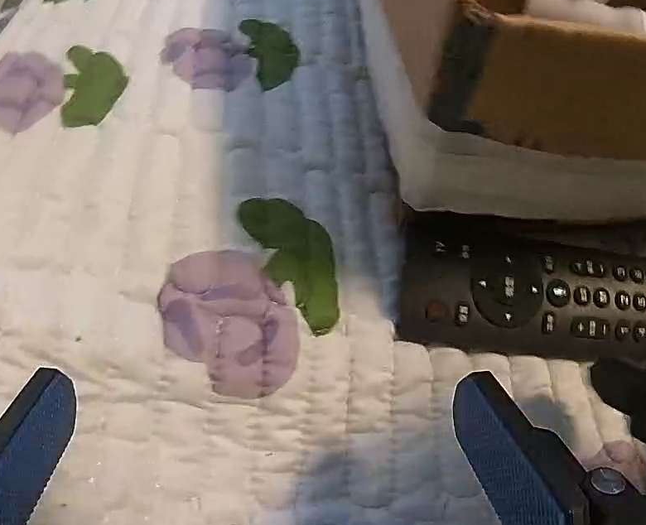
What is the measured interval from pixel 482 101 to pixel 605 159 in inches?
2.04

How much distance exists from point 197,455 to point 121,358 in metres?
0.032

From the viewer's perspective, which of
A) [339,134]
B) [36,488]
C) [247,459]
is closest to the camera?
[36,488]

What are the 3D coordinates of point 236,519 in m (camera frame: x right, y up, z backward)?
(-0.021, -0.067, -0.120)

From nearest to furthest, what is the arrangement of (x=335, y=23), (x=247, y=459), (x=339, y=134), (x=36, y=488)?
(x=36, y=488) → (x=247, y=459) → (x=339, y=134) → (x=335, y=23)

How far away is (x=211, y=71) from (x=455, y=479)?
174mm

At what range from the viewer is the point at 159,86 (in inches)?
7.04

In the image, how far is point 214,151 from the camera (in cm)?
17.1

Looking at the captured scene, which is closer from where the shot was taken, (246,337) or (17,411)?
(17,411)

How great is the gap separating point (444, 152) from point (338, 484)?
97mm

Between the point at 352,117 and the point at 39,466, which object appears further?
the point at 352,117

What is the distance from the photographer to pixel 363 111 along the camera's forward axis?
20.5cm

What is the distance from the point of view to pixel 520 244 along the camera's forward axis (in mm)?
172

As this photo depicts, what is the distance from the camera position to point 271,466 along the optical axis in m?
0.131

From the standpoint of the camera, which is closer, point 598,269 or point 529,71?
point 529,71

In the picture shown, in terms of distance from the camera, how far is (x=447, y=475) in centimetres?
14.2

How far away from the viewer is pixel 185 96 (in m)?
0.181

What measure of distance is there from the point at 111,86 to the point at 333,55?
10.0cm

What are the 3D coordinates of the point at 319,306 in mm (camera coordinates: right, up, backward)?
(-1, -14, -156)

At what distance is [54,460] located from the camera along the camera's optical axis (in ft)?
0.292

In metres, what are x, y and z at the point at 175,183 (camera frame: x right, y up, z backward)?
(-0.047, 0.025, -0.158)

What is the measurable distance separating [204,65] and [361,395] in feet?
0.466

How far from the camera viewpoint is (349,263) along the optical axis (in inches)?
6.64
